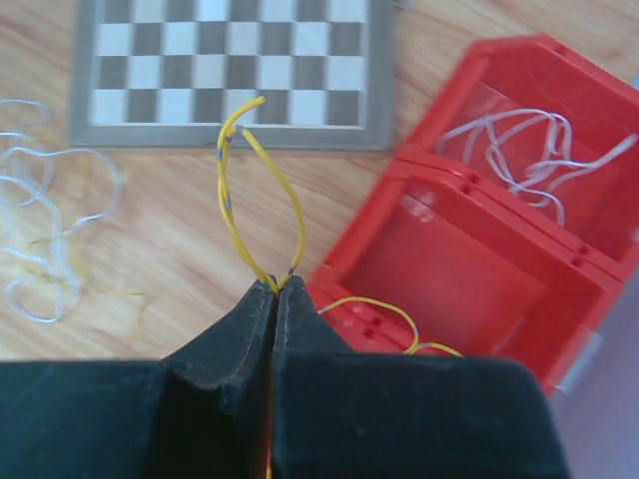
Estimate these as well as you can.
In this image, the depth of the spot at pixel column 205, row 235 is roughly 38.5 cm.
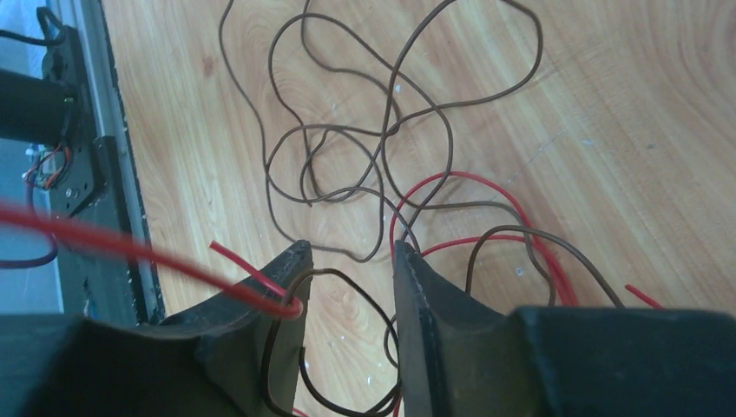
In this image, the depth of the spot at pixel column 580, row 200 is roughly 14.2 cm.
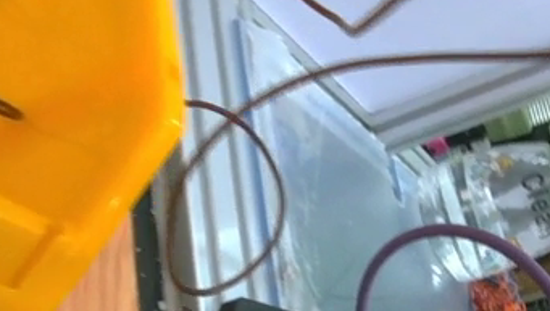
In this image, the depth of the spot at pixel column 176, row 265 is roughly 30.7 cm.
